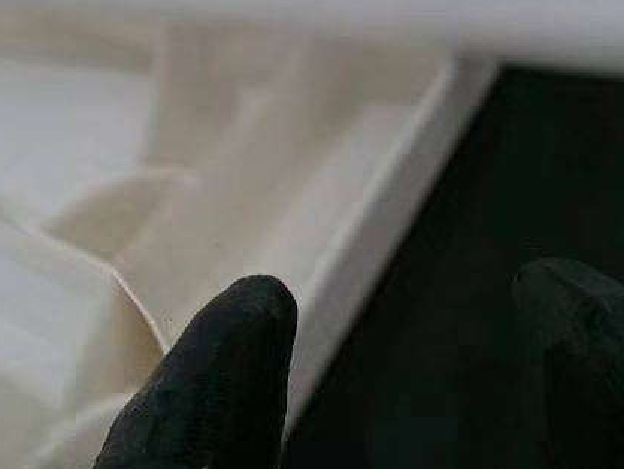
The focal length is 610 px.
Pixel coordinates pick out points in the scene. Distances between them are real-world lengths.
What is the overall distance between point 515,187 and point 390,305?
66mm

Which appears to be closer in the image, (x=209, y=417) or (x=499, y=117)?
(x=209, y=417)

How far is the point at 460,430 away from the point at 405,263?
61 mm

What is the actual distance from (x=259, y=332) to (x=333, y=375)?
116mm

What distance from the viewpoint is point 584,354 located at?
0.233 feet

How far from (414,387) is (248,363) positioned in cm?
11.9

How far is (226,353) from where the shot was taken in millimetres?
75

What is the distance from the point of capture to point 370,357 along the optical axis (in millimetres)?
193

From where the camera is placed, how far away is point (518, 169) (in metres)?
0.22

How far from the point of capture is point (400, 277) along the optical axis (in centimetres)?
20.7

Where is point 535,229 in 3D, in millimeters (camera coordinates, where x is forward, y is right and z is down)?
(207, 78, -2)

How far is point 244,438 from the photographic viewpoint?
0.07 m

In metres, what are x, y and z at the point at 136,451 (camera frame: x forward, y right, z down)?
(0.062, -0.017, 0.021)

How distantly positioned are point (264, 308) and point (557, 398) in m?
0.04

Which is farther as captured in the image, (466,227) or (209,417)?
(466,227)

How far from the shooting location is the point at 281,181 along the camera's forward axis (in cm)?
21.5

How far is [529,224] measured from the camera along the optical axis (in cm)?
20.8

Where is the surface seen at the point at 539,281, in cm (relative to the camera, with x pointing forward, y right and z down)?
(9.0, 3.4, 0.7)

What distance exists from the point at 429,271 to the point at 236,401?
0.14m

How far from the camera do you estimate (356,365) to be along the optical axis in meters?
0.19
